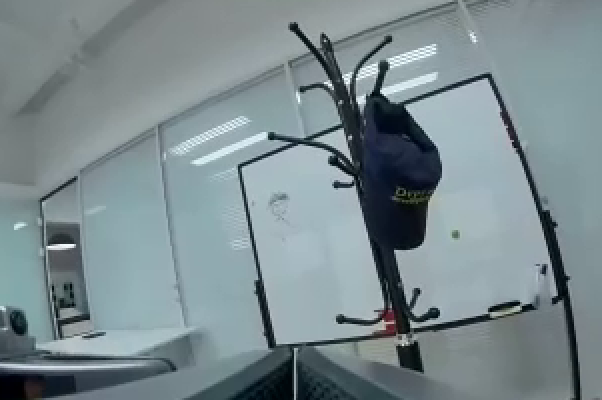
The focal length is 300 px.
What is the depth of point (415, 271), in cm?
107.0
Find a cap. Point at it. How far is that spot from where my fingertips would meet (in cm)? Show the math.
Where the fingertips would meet: at (281, 353), depth ≈ 10.7 cm
Cap: at (403, 163), depth ≈ 46.0 cm
Forward = object depth − fingertip depth = 46.0 − 10.7 = 35.3 cm
Right of the fingertips ≈ 16.9 cm
Down from the fingertips ≈ -12.9 cm
Straight-line distance = √(forward² + right² + down²) = √(35.3² + 16.9² + (-12.9)²) = 41.2 cm
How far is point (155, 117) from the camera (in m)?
2.074
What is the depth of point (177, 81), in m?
2.019
